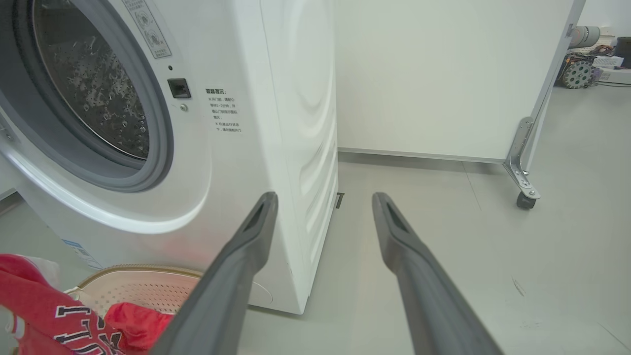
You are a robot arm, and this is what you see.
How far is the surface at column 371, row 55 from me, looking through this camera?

0.742 meters.

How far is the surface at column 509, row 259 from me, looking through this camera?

0.596 meters.

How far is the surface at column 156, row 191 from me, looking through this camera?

0.392 meters.

